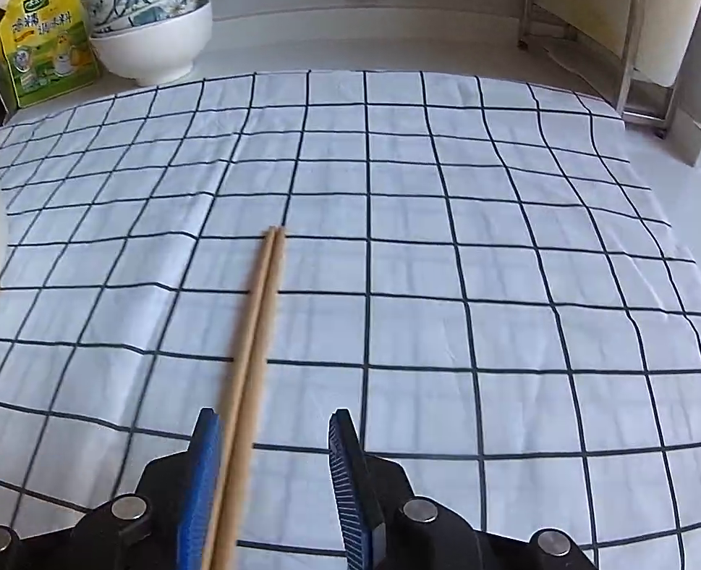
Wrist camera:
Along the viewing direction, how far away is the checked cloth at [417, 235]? roughly 23.8 cm
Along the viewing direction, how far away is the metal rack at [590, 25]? roughly 34.3 cm
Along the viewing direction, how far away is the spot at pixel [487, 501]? roughly 14.5 cm
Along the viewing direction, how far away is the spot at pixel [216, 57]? roughly 45.4 cm
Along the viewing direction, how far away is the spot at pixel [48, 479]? roughly 14.0 cm
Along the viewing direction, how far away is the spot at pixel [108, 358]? roughly 18.1 cm
